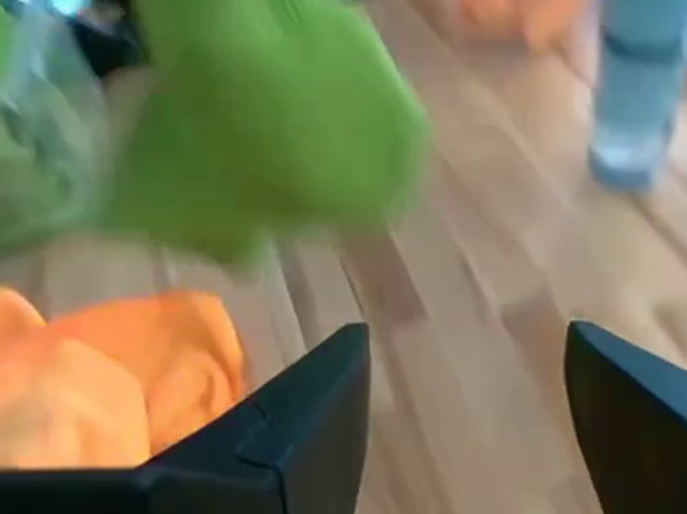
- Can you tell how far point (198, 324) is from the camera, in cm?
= 43.5
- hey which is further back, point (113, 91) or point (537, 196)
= point (113, 91)
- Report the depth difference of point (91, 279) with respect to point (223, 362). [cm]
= 9.6
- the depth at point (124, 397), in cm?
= 40.0
